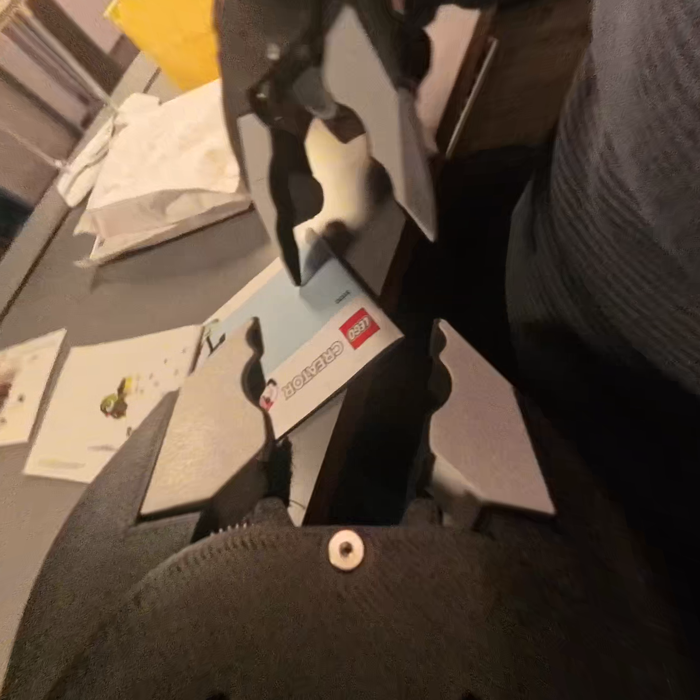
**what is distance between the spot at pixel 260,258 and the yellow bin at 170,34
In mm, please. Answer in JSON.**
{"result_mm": 353}

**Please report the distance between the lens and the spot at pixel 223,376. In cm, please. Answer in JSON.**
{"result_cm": 9.5}

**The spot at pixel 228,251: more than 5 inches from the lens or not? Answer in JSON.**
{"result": true}

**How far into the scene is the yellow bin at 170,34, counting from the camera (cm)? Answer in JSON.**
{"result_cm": 35.6}

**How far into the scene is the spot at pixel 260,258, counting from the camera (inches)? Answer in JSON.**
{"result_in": 9.8}

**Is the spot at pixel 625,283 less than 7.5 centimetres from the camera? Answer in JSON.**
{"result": false}

